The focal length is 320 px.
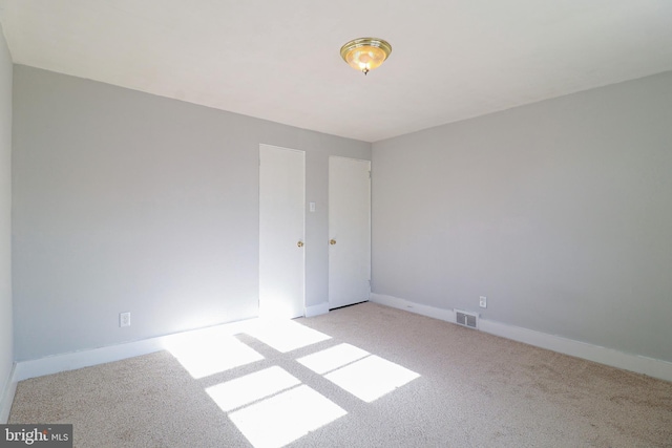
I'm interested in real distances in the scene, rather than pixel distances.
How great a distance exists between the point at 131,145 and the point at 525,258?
4.07 metres

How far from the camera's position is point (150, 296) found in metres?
3.09

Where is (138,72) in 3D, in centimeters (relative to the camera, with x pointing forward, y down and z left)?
(264, -124, 163)

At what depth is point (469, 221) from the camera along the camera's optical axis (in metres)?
3.85

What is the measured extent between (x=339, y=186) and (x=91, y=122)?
290 centimetres

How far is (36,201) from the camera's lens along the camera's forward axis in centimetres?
257

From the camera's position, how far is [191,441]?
73.3 inches

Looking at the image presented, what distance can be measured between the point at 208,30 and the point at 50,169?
71.1 inches

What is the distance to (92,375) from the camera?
2617 millimetres

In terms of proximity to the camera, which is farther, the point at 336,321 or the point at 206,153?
the point at 336,321

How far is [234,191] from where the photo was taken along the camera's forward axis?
11.9ft

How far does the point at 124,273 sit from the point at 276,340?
1.60 metres

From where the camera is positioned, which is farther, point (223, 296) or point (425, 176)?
point (425, 176)

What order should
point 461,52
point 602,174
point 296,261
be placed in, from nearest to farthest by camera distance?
point 461,52 < point 602,174 < point 296,261

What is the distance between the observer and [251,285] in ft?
12.4

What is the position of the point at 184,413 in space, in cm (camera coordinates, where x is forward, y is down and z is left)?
(212, 126, 100)

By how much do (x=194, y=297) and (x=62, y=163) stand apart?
1651 millimetres

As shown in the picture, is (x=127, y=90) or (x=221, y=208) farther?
(x=221, y=208)

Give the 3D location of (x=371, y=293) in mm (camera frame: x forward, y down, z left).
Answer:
(5066, 1093, -555)

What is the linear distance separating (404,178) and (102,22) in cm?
359

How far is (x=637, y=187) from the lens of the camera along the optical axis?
8.96 ft

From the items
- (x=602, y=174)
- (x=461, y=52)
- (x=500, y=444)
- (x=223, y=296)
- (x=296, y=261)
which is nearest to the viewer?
(x=500, y=444)

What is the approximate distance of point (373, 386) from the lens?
247 centimetres
